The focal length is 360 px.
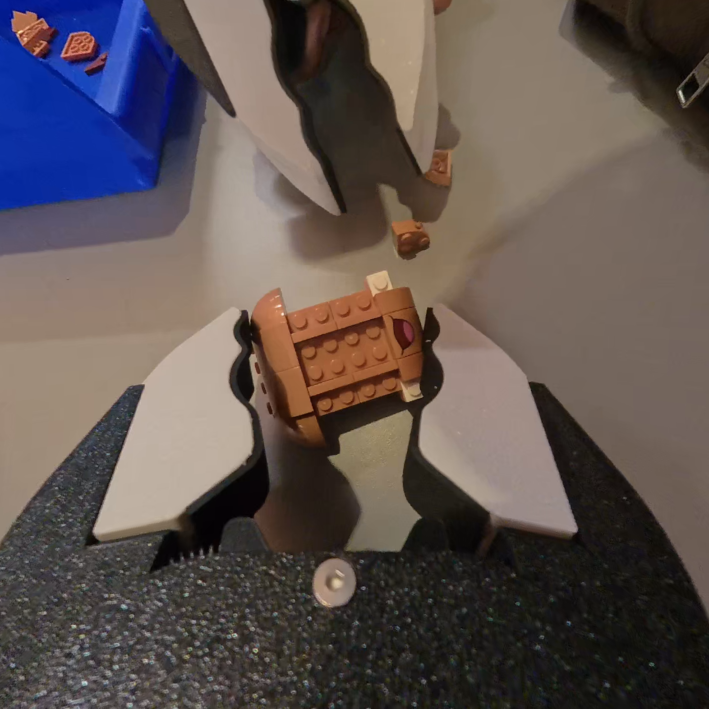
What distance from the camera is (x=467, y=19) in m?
0.205

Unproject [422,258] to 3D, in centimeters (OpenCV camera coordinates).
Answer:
(3.1, -4.5, 16.7)

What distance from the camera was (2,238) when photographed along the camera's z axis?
8.11 inches

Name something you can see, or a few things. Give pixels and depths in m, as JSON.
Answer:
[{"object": "grey table", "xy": [608, 324], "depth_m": 0.149}]

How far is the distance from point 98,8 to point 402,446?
39.2 centimetres

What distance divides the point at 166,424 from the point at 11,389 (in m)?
0.164

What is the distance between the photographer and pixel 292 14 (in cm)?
15.5

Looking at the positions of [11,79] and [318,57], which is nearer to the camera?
[11,79]

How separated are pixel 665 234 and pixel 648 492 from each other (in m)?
0.105

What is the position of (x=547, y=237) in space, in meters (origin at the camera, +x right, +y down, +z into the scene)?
(0.085, -0.053, 0.162)

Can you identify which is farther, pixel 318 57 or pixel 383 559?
pixel 318 57

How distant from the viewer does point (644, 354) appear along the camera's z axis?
144 millimetres

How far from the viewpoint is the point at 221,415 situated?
0.264 ft

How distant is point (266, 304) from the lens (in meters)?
0.130

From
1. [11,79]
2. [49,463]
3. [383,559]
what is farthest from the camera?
[49,463]

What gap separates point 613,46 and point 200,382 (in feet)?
0.847

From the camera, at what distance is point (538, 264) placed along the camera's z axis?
0.522ft

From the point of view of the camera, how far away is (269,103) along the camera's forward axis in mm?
132
